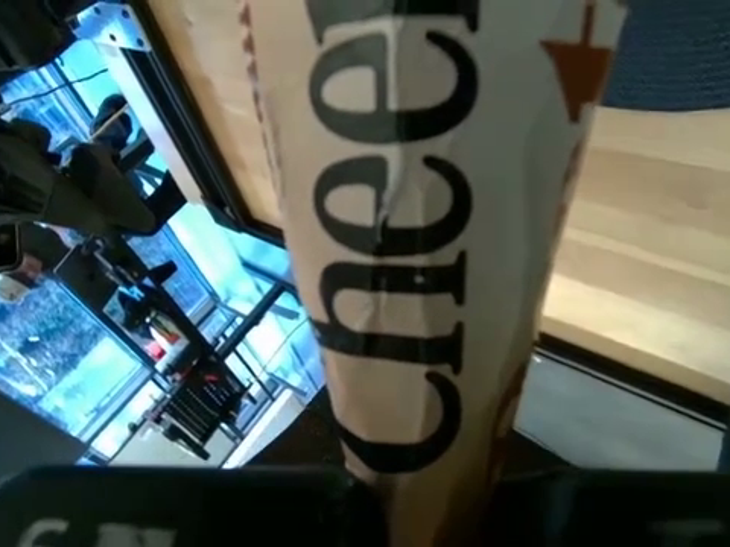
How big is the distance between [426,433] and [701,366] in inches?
18.85

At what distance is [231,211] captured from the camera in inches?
29.60

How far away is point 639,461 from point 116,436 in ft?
13.405

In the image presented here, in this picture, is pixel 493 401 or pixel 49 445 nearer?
pixel 493 401

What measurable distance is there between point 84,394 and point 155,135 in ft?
12.244

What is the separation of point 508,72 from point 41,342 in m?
4.194

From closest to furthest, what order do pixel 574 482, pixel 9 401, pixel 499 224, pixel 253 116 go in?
pixel 574 482 < pixel 499 224 < pixel 253 116 < pixel 9 401

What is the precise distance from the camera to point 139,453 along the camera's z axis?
3.644m

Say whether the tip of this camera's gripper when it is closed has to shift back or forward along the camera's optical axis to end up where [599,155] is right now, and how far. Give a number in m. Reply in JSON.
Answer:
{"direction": "forward", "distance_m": 0.244}

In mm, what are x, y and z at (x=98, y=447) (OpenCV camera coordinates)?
(-2106, 1375, 3697)

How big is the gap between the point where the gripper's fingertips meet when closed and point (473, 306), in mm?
54

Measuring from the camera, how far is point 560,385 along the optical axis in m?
0.562

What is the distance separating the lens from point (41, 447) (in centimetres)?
353.9

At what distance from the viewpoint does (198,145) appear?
66.1 centimetres

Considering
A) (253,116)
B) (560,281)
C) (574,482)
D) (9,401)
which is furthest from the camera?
(9,401)

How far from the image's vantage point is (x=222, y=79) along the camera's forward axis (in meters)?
0.535

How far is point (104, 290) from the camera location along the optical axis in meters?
2.284

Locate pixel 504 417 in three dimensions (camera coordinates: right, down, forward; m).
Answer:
(0.018, 0.019, 0.066)

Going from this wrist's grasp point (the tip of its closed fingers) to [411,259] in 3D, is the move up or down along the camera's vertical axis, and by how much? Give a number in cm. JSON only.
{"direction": "up", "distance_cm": 2.2}

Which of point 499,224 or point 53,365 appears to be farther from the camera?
point 53,365

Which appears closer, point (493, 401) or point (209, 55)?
point (493, 401)

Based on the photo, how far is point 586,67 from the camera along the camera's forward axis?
5.4cm

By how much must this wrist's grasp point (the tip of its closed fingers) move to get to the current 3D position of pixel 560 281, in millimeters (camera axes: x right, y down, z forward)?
(178, -12, 358)

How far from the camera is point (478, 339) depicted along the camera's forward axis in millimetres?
61

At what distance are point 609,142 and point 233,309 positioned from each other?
154.15 inches

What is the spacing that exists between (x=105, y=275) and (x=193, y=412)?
2.757 ft

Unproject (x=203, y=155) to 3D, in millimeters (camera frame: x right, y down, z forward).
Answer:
(-228, -165, 676)
